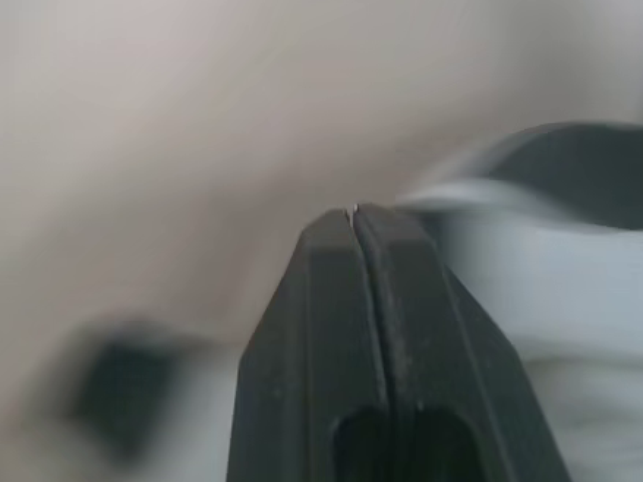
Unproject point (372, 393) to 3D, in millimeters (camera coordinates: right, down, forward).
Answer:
(5, 15, 58)

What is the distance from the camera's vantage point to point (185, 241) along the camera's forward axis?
0.109m

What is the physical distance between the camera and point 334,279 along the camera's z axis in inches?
2.71

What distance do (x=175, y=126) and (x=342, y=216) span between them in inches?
1.79

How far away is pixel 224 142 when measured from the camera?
0.393 feet

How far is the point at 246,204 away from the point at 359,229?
41mm

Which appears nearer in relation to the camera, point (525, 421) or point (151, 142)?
point (525, 421)

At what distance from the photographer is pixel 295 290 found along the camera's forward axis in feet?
0.227

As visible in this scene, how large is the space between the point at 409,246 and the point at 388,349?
0.016m

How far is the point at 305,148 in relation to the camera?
12.5cm

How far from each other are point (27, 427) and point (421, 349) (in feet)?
0.203

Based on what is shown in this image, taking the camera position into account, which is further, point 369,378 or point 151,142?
point 151,142

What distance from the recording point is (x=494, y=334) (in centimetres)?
6.9

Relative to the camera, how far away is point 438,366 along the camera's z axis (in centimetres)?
6.1

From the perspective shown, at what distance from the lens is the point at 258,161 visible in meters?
0.120

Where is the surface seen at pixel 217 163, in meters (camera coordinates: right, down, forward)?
(-0.021, -0.016, 0.117)

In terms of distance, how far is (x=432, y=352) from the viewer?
0.063 metres

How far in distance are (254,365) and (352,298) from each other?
0.013m

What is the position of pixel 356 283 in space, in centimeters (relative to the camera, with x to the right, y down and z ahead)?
(0.4, 0.5, 6.8)

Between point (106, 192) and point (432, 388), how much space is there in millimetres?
75
